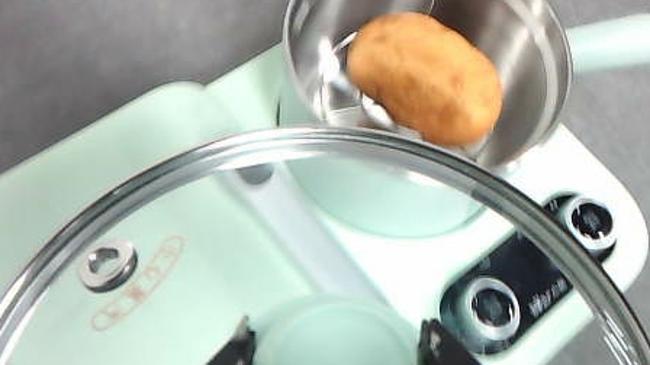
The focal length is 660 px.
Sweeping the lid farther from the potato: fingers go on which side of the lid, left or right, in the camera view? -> right
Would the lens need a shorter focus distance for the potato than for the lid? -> no
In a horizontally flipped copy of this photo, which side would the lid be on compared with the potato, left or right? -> right
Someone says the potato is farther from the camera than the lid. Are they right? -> yes
